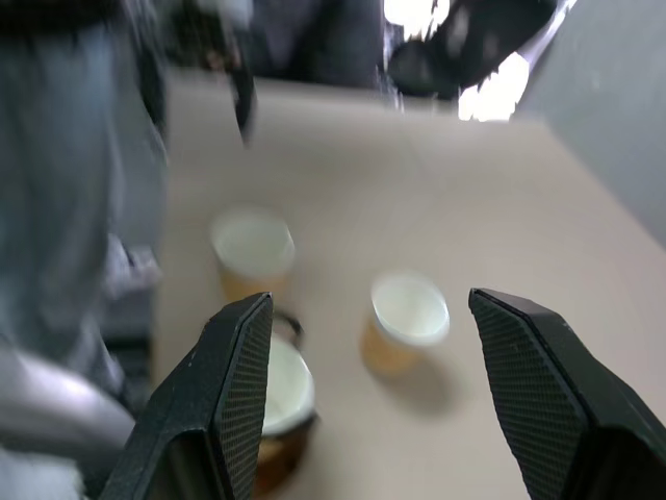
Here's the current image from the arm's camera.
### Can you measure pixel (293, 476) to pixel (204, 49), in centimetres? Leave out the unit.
36

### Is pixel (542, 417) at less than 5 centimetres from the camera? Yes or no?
no

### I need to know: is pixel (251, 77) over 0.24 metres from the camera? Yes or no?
yes

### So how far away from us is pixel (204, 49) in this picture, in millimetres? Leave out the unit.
345

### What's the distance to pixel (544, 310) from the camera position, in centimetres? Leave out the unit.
8

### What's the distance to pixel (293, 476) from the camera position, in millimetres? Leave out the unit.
325

